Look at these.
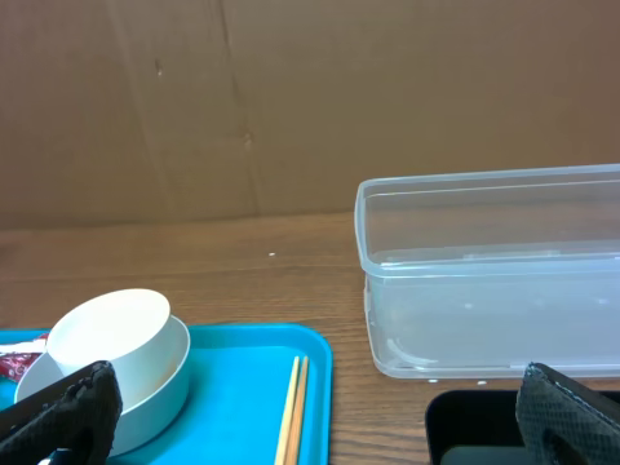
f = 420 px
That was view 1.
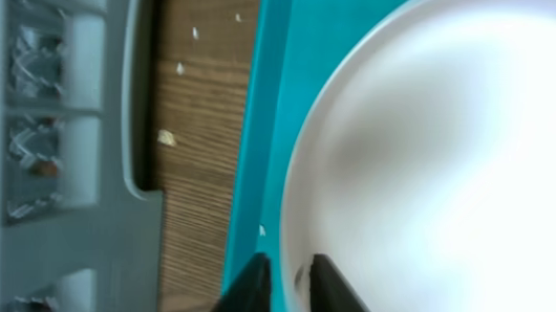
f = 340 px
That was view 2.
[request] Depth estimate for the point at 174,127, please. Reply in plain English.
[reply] Depth: 237 mm.
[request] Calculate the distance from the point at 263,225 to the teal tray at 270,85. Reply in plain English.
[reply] My estimate is 88 mm.
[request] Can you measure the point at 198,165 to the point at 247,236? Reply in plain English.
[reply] 58 mm
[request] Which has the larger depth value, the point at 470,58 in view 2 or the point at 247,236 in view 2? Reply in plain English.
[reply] The point at 247,236 in view 2 is more distant.
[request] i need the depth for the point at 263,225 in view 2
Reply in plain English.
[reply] It's about 218 mm away.
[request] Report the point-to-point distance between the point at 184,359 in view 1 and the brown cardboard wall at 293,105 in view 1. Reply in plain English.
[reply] Roughly 383 mm.
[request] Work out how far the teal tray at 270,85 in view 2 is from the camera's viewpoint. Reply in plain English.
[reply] The teal tray at 270,85 in view 2 sits about 203 mm away.
